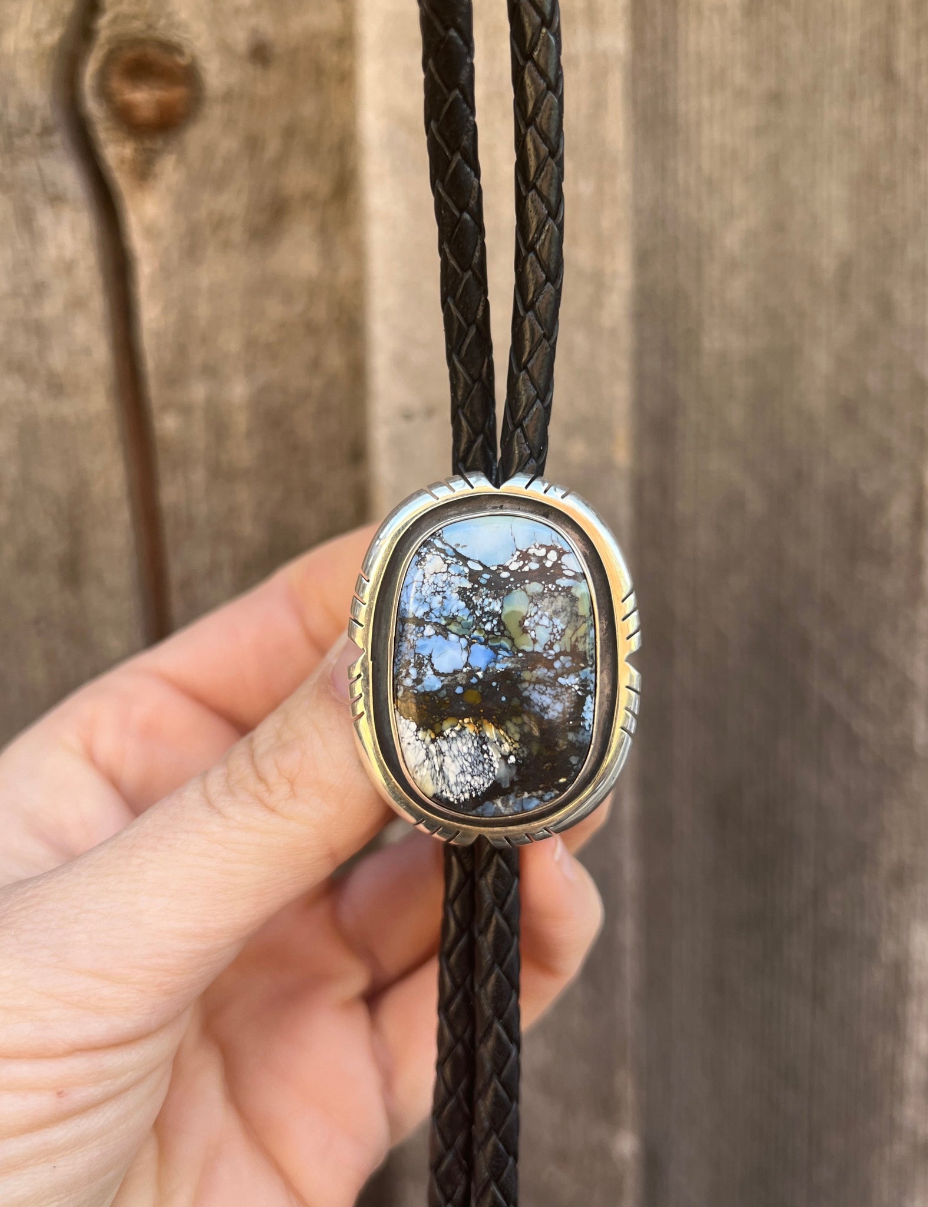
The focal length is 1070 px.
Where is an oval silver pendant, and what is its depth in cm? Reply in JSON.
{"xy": [494, 659], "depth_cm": 14.4}
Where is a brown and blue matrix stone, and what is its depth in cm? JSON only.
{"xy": [495, 666], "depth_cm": 14.4}
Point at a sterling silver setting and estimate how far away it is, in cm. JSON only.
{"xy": [382, 652], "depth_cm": 14.7}
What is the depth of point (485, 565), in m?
0.146
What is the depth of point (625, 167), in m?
0.189
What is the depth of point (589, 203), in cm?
18.8
